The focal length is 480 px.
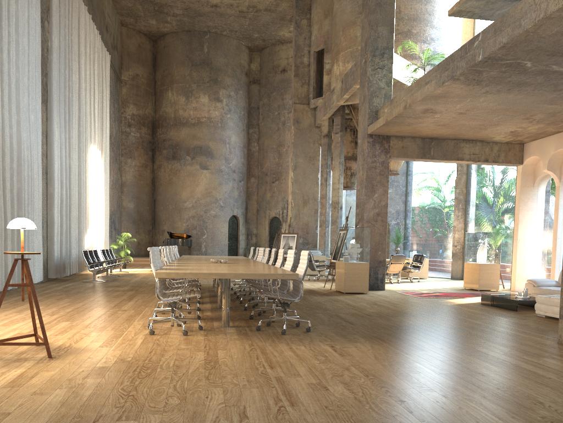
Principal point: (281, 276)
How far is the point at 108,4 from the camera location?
20324 mm

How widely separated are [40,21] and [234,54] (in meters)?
14.2

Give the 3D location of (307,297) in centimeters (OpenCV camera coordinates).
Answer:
(55, 43, 1014)

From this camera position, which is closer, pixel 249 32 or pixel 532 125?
pixel 532 125

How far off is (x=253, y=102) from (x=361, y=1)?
477 inches

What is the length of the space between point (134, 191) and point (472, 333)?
21.4 meters

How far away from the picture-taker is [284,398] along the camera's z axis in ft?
11.2

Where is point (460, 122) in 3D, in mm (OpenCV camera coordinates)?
(3923, -3379, 10591)

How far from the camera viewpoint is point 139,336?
18.2ft

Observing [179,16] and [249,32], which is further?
[249,32]

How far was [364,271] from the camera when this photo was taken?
11.1 meters

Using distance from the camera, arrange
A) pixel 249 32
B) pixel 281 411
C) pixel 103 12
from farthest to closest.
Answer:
1. pixel 249 32
2. pixel 103 12
3. pixel 281 411

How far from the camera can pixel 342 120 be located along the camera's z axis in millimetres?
17949

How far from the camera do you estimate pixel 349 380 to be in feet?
12.9

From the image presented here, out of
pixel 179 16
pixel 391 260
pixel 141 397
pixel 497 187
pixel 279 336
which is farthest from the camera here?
pixel 497 187

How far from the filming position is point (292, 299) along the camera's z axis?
233 inches

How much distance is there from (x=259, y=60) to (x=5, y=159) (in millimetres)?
19881

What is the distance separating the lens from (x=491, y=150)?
12.4 m

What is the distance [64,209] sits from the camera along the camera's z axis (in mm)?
13316

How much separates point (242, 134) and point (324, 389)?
77.6 feet

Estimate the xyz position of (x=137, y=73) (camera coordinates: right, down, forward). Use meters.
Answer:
(-7.22, -10.19, 24.25)

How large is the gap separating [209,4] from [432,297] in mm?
17590

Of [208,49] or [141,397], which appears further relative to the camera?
[208,49]
